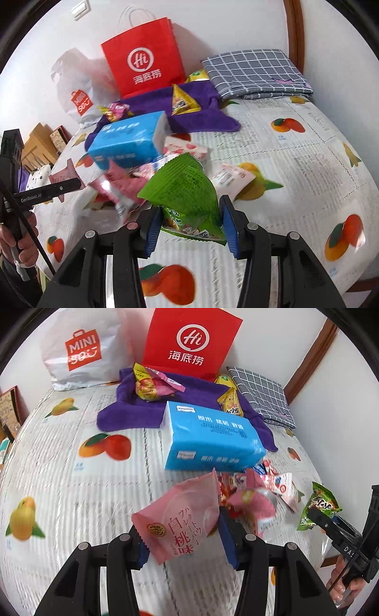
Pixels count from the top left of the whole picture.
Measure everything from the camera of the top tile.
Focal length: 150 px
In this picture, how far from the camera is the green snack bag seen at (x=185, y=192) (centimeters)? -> Approximately 8.8 cm.
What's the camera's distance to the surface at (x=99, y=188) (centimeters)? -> I'd say 16.5 cm.
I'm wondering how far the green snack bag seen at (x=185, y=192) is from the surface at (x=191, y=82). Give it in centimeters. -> It's about 41.5 cm.
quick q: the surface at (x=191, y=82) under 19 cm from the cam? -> nope
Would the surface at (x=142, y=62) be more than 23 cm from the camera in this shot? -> yep
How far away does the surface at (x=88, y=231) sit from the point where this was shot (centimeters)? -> The surface at (x=88, y=231) sits about 6.1 cm away.
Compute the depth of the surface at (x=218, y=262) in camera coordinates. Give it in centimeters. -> 13.0 cm or so.
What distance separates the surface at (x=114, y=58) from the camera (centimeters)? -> 33.1 cm or so.
